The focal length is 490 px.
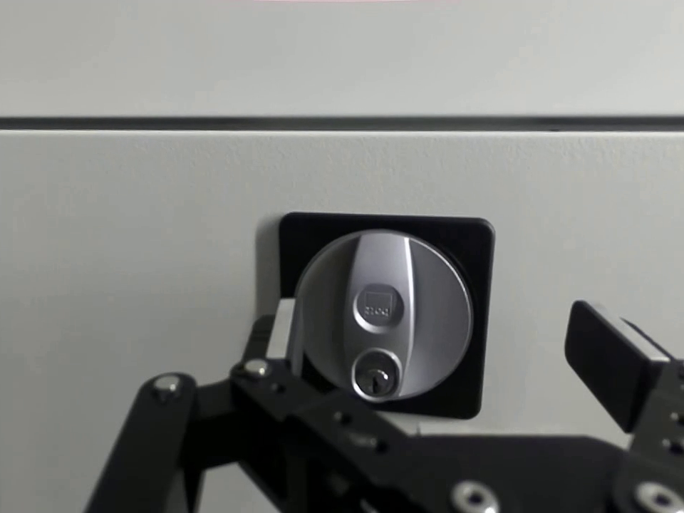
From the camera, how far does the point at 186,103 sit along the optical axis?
0.223 meters

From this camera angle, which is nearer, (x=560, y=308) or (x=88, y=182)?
(x=560, y=308)

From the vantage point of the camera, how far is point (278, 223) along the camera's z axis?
0.223 meters

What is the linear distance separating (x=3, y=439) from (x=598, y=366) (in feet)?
0.996

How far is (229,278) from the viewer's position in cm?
23.2

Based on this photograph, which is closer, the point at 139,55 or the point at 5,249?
the point at 139,55

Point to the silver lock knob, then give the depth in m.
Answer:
[386,316], 0.208 m

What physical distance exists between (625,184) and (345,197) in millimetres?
114

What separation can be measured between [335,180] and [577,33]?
0.371ft

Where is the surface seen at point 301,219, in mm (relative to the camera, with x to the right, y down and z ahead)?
(-18, -17, 218)

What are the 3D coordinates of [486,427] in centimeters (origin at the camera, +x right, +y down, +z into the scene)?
(6.7, 7.9, 22.5)

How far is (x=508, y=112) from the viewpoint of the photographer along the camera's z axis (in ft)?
0.670

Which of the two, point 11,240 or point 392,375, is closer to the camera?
point 392,375

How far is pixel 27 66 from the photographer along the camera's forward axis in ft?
0.761

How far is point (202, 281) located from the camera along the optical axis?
234 millimetres

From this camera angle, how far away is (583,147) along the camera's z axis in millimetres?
199

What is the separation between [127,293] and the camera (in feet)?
0.793

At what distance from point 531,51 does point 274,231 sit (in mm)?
132

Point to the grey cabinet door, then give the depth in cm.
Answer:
[122, 241], 23.7 cm
